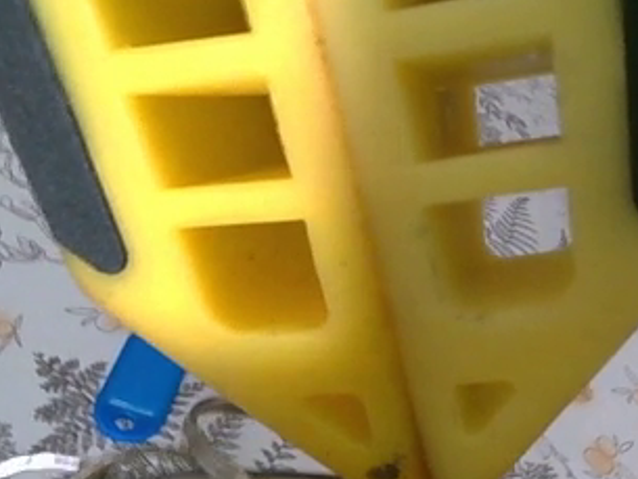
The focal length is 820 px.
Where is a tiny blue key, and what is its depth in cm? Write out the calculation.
Pixel: (137, 398)
Opposite edges: (107, 379), (169, 410)
Apparent span = √((169 − 107)² + (410 − 379)²) = 69 px
Actual span ≈ 2.2 cm
Distance = focal length × actual span ÷ apparent span = 820 × 2.2 ÷ 69 = 26.1 cm
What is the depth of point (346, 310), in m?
0.062
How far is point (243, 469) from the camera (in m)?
0.243
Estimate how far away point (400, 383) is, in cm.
6.5
